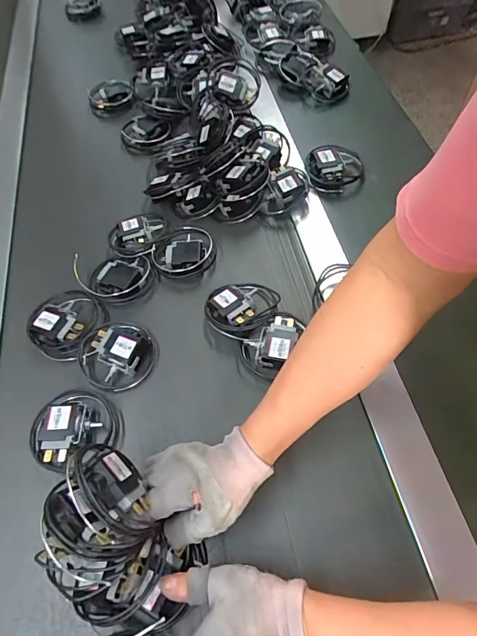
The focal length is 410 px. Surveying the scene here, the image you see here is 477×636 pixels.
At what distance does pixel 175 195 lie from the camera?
57.4 cm

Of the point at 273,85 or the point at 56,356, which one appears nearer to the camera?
the point at 56,356

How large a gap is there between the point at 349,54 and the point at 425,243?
2.256 ft

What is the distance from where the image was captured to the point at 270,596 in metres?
0.305

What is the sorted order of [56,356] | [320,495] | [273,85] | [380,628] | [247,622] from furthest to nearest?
[273,85] → [56,356] → [320,495] → [247,622] → [380,628]

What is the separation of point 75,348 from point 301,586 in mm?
330

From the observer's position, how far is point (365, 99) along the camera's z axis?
81.7cm

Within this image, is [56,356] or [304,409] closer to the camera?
[304,409]

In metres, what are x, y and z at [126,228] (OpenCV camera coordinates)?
(-0.152, -0.121, 0.549)

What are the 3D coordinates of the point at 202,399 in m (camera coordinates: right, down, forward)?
(-0.042, 0.093, 0.465)

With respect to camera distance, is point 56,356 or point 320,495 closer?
point 320,495

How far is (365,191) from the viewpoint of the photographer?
58.9 centimetres

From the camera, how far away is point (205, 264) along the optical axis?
518 mm

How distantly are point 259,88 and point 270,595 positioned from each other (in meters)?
0.678

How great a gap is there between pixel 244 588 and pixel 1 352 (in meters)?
0.373

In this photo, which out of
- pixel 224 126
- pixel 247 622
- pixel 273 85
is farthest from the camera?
pixel 273 85

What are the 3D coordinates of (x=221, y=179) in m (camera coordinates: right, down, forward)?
(-0.023, -0.187, 0.547)

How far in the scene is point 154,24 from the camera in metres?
0.844

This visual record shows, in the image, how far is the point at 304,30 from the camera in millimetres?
812

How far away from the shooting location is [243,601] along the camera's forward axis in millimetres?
302

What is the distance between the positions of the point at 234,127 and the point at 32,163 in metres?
0.490

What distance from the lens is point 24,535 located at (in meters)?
0.382

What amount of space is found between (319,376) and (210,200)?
334 mm
